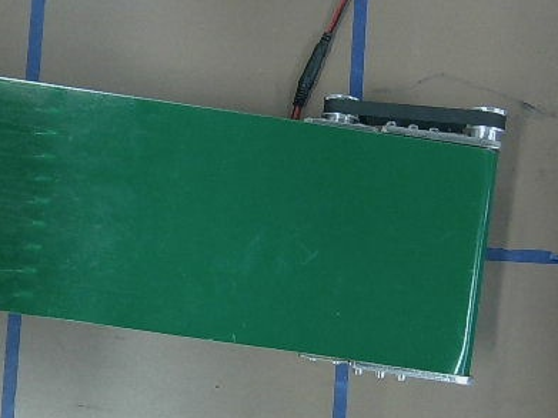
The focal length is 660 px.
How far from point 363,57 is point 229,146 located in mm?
144

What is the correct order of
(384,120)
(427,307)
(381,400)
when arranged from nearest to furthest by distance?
(427,307) → (384,120) → (381,400)

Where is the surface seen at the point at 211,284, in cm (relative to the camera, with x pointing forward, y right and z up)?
(42.5, -4.3, -4.9)

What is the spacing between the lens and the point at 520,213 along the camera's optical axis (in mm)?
499

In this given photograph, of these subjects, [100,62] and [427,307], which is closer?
[427,307]

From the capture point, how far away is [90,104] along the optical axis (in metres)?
0.436

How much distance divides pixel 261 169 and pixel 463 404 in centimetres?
23.6

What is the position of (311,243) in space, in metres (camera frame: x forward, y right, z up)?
(0.428, 0.021, -0.022)

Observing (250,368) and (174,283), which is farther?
(250,368)

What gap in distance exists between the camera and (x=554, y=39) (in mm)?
511

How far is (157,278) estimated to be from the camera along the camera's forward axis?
1.397 ft

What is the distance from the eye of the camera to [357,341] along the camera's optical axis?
1.381 ft

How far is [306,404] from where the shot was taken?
48.7 centimetres

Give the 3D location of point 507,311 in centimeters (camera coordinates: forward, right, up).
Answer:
(49.3, 17.4, -7.8)

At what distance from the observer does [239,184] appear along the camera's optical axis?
0.432 meters

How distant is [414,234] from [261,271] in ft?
0.337

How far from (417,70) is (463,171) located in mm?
114

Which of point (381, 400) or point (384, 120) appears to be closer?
point (384, 120)

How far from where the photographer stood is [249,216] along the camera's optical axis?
0.430 m

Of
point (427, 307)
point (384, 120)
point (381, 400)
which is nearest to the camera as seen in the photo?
point (427, 307)

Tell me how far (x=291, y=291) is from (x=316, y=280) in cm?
1.7

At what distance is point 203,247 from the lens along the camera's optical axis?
42.8 centimetres

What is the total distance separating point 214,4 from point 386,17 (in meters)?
0.131
